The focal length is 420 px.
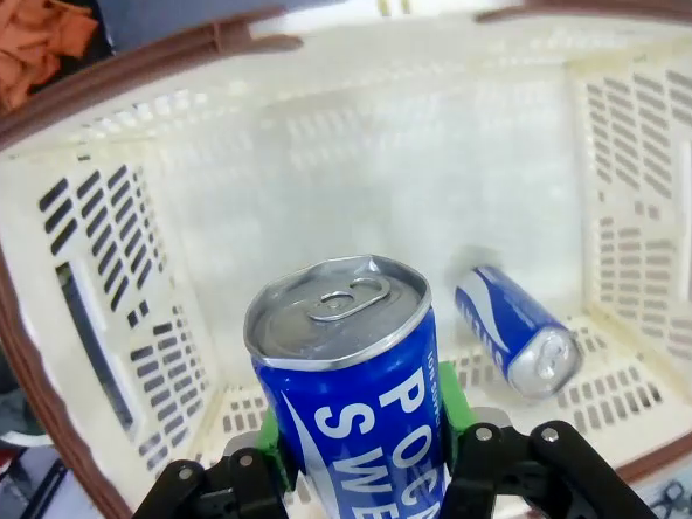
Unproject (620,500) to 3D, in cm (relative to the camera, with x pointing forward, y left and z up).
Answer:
(7.4, -6.6, -5.7)

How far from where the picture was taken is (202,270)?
1.114 feet

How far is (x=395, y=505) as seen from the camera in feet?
0.390

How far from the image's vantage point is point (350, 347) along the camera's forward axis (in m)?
0.103

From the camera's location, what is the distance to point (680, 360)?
0.758 ft

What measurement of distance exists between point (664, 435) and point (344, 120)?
1.069 ft

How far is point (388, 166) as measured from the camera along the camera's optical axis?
13.08 inches

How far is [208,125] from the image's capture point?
0.309 m

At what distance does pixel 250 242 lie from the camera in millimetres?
337

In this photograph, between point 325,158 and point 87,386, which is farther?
point 325,158

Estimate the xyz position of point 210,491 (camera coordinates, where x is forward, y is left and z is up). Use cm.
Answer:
(9.9, 3.7, -6.3)

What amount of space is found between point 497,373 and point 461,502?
0.866 ft

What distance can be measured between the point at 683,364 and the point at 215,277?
0.373m

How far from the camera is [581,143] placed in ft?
1.084

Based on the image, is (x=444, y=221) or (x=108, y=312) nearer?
(x=108, y=312)

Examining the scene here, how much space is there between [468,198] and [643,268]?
0.158 m

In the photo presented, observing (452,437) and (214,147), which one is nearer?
(452,437)
